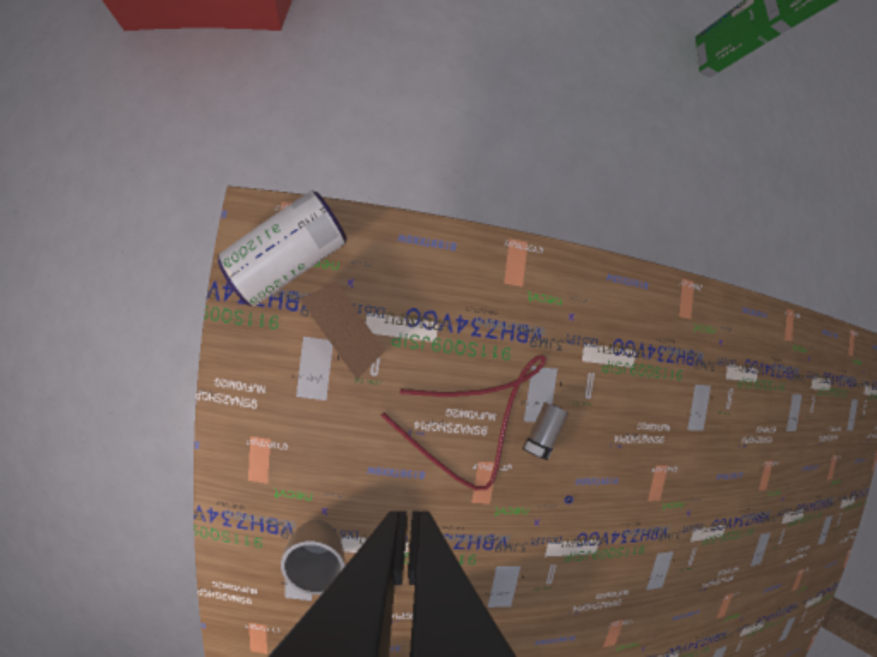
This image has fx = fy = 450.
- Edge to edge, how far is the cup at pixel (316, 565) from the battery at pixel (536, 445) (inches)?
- 9 inches
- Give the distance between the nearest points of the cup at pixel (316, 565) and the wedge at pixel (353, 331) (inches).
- 7 inches
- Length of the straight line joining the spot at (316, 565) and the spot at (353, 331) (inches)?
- 11 inches
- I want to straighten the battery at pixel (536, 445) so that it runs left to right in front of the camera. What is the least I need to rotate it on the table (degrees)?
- 65°
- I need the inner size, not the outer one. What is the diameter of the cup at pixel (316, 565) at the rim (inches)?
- 2 inches
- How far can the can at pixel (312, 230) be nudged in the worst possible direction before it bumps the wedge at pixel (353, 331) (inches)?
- 1 inch
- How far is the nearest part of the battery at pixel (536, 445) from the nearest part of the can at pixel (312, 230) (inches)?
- 11 inches
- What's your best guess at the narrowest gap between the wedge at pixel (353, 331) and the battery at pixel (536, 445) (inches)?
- 8 inches
